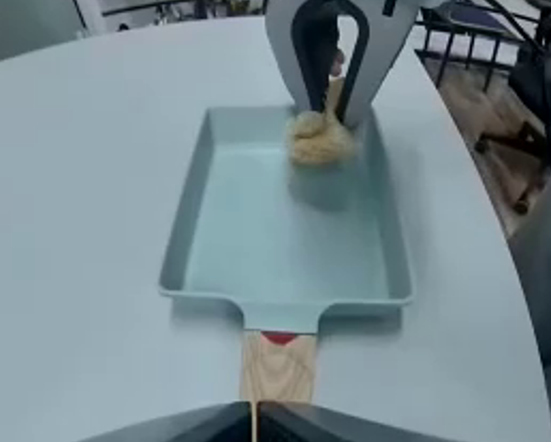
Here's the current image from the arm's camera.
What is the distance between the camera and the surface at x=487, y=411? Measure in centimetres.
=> 16.3 cm
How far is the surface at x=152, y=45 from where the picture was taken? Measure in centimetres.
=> 46.7 cm
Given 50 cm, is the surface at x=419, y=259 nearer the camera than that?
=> yep
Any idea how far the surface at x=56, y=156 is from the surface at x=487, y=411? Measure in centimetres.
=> 44.9 cm
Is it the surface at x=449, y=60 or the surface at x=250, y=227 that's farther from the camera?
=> the surface at x=449, y=60
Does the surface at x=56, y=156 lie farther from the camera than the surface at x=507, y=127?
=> nope
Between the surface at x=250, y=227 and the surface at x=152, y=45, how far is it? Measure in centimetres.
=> 40.3 cm
